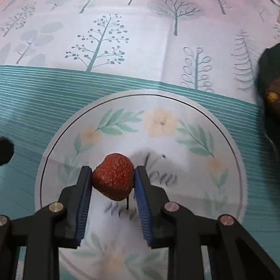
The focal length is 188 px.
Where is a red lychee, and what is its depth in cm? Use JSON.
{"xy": [113, 177], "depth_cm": 11.3}
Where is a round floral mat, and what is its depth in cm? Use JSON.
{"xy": [219, 126], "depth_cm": 16.4}
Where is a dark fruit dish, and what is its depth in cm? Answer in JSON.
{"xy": [268, 65], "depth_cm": 15.6}
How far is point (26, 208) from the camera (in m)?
0.158
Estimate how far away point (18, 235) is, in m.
0.063
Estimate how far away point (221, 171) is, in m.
0.146
